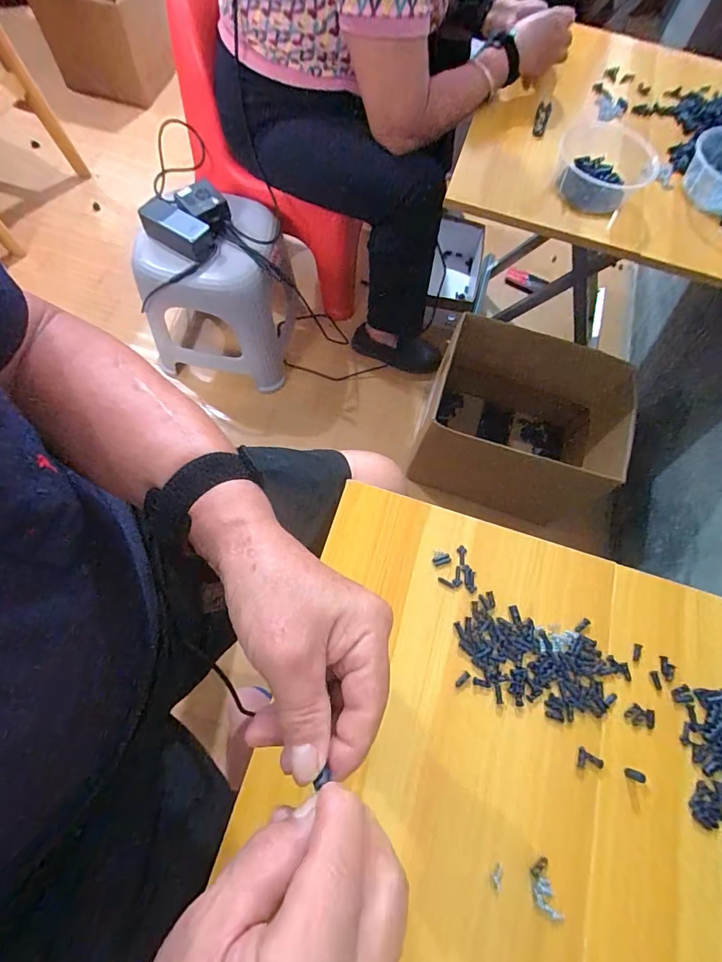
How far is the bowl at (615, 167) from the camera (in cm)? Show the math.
Opposite edges: (558, 166), (660, 166)
Physical size ≈ 16.0 cm
Size in the image = 660 − 558 = 102 px
Focal length ≈ 430 px
Depth = focal length × physical size ÷ size in the image = 430 × 16.0 ÷ 102 = 67.5 cm
